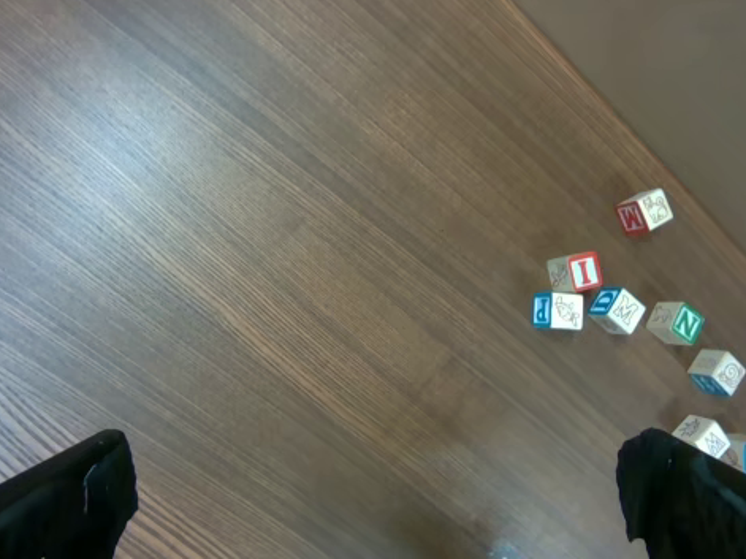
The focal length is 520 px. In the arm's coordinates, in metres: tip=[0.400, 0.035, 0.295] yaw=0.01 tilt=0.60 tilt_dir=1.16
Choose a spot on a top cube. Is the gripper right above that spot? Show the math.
Top cube: at (643, 211)
Where the gripper would land: (275, 351)
Offset right in the image ≈ 0.317 m
Offset up in the image ≈ 0.123 m
Image right, in the arm's axes = (cos(yaw), sin(yaw)) = (cos(0.01), sin(0.01)) = (1.000, 0.010)
Image up, in the arm's axes = (-sin(yaw), cos(yaw)) = (-0.010, 1.000)
Move = offset right * image right + offset up * image up = 0.317 * (1.000, 0.010) + 0.123 * (-0.010, 1.000) = (0.316, 0.126) m
New position = tip + move = (0.400, 0.035) + (0.316, 0.126) = (0.716, 0.161) m
Length of the move = sqrt(0.316^2 + 0.126^2) = 0.340 m
Lined up (within 0.02 m)? 0.340 >= 0.02, so no
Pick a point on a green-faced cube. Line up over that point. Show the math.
Green-faced cube: at (675, 323)
Where the gripper would land: (275, 351)
Offset right in the image ≈ 0.349 m
Offset up in the image ≈ 0.023 m
Image right, in the arm's axes = (cos(yaw), sin(yaw)) = (cos(0.01), sin(0.01)) = (1.000, 0.010)
Image up, in the arm's axes = (-sin(yaw), cos(yaw)) = (-0.010, 1.000)
Move = offset right * image right + offset up * image up = 0.349 * (1.000, 0.010) + 0.023 * (-0.010, 1.000) = (0.349, 0.026) m
New position = tip + move = (0.400, 0.035) + (0.349, 0.026) = (0.749, 0.061) m
Length of the move = sqrt(0.349^2 + 0.026^2) = 0.350 m
Lined up before moving (within 0.02 m)? 0.350 >= 0.02, so no
